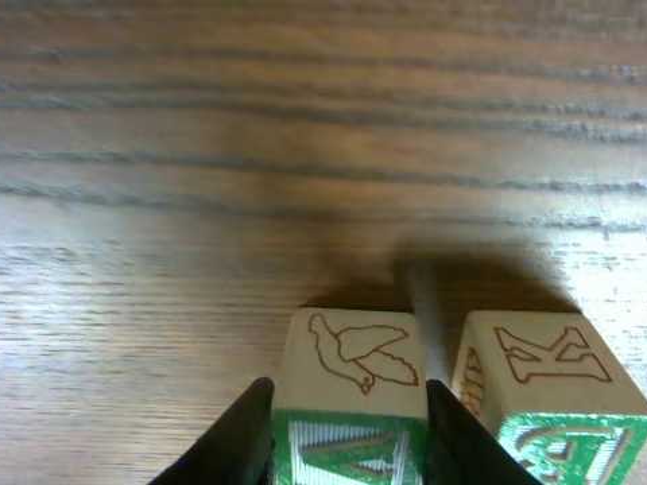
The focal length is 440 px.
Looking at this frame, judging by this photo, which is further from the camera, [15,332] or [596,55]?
[15,332]

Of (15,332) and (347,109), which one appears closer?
(347,109)

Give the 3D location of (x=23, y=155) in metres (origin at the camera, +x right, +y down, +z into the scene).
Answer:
(-0.061, -0.018, 0.092)

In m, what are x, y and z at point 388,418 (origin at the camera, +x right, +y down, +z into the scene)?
(0.012, 0.031, 0.076)

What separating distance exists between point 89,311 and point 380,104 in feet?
0.284

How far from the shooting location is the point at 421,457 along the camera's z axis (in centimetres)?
8.0

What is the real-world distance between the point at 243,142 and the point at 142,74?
0.022m

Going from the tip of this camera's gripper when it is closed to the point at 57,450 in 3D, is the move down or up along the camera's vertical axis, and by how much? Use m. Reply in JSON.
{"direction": "down", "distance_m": 0.030}

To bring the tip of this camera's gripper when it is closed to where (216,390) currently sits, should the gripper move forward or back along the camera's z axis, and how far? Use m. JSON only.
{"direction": "forward", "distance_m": 0.028}

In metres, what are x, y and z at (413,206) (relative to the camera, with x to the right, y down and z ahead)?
(0.019, -0.008, 0.093)

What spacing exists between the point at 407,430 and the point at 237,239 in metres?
0.053

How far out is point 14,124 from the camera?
0.293ft

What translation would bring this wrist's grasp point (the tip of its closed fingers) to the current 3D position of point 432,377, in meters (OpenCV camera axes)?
(0.024, 0.002, 0.021)

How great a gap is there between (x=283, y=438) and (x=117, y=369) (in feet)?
0.207

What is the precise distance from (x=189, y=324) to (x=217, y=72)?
62mm

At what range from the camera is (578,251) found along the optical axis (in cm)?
9.6

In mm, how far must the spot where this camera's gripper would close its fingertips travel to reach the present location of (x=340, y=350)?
13

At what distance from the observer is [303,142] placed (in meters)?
0.088

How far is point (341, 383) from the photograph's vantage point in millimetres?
82

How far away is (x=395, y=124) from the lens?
8.5 cm

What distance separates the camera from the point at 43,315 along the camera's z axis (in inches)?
4.45

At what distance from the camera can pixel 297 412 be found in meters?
0.078

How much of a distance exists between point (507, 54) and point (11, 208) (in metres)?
0.107

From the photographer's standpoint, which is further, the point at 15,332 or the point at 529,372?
the point at 15,332

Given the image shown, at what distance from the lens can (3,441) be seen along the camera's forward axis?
0.138 m
